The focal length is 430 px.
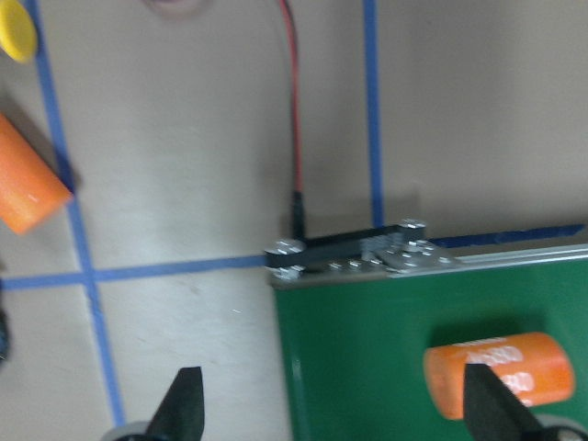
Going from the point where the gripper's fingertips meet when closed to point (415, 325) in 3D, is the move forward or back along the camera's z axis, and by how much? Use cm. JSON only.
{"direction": "forward", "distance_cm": 14.0}

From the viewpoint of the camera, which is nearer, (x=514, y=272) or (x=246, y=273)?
(x=514, y=272)

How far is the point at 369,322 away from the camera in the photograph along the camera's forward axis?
0.297 metres

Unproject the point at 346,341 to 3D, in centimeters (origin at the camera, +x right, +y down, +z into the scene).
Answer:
(3.5, 8.4, 29.9)

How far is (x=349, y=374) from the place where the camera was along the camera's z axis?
30.3 cm

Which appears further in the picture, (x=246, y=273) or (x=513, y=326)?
(x=246, y=273)

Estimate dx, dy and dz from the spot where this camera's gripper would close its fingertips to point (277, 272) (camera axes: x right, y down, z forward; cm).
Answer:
(-2.5, -2.2, 13.9)

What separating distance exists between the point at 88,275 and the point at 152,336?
7.0 cm

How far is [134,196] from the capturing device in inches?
12.86

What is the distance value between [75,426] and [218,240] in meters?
0.201

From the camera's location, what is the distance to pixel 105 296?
339 mm

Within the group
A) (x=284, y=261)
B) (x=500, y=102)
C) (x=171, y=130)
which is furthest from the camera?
(x=500, y=102)

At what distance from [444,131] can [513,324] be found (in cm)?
15.5

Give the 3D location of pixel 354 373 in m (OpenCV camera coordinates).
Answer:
(0.041, 0.107, 0.303)

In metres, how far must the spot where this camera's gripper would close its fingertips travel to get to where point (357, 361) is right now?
0.151

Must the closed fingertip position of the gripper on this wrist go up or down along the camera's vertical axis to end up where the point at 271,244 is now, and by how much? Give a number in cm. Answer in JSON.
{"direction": "up", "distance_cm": 3.9}

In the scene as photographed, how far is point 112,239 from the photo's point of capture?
1.086 feet

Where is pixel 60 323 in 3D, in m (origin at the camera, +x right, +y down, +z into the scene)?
(-0.188, 0.081, 0.339)

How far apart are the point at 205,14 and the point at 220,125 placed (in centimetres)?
7.9

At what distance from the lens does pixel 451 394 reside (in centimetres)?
29.3

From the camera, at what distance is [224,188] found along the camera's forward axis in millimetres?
333

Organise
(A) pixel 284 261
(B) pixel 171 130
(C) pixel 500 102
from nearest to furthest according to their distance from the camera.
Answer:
(A) pixel 284 261
(B) pixel 171 130
(C) pixel 500 102

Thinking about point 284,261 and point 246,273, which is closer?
point 284,261

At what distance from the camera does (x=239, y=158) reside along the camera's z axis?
1.081ft

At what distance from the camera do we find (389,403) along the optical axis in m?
0.308

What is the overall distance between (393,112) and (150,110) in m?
0.186
